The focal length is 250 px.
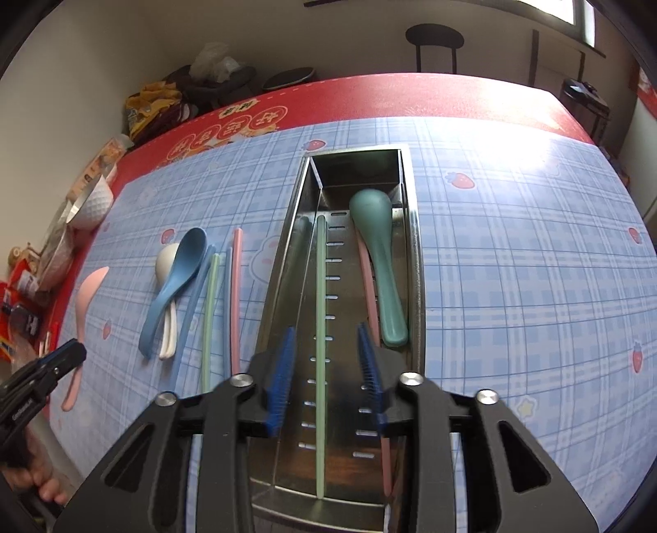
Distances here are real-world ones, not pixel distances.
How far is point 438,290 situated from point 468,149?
0.184m

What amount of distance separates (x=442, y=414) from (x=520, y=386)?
0.125 m

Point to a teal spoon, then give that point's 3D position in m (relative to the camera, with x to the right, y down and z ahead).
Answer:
(378,246), at (0.041, -0.020, 0.187)

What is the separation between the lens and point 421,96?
305 millimetres

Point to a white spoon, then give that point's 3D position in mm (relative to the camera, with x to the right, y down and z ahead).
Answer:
(166, 262), at (-171, -11, 236)

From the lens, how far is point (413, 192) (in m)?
0.167

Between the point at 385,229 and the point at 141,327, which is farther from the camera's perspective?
the point at 141,327

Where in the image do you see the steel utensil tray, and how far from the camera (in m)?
(414, 246), 0.147 m

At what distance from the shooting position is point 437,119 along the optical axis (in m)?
0.267

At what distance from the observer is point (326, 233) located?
21.6 cm

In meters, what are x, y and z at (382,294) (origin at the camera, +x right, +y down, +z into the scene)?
(0.040, 0.015, 0.173)

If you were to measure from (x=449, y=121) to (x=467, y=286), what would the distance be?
235 mm

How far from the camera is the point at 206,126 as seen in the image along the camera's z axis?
443 mm

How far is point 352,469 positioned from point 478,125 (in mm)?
390

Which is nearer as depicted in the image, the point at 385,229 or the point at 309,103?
the point at 385,229

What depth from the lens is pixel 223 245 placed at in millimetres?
246

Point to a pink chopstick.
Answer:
(365, 270)

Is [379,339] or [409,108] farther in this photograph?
[409,108]

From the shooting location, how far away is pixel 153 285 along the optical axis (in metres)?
0.249

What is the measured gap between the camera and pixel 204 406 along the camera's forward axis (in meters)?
0.068

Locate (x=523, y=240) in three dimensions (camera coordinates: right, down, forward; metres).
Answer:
(0.171, -0.028, 0.167)

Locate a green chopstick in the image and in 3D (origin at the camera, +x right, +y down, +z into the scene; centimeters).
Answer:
(320,327), at (-0.3, 3.9, 17.6)
